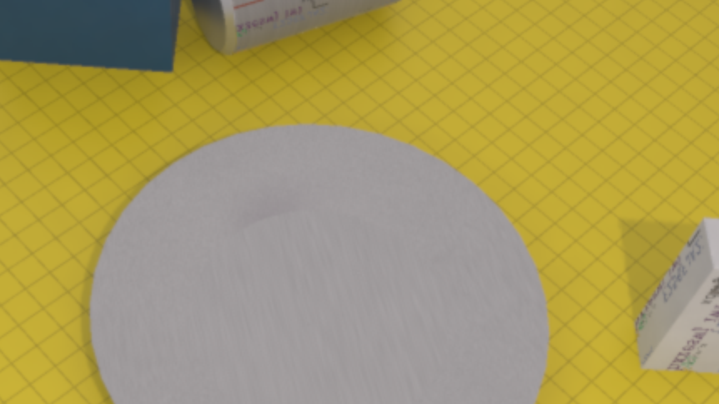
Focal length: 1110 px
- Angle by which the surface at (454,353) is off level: 19°
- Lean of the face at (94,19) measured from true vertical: 0°
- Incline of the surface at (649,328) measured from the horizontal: 90°
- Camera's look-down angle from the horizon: 53°
